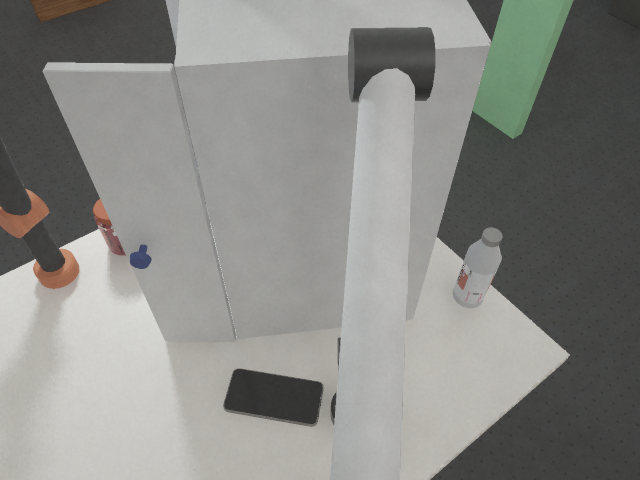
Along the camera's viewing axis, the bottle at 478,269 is 88 cm out.
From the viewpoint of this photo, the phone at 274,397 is 86 cm away.
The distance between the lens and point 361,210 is 38 cm.
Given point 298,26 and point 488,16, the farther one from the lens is point 488,16.
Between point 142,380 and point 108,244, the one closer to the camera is point 142,380.
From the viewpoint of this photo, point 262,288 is 82 cm away.
